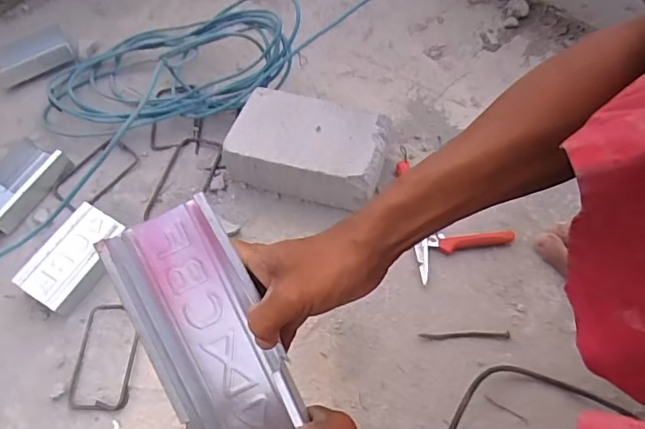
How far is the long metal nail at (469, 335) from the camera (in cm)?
53.7
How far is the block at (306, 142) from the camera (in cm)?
64.4
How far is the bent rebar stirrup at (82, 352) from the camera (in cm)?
55.3
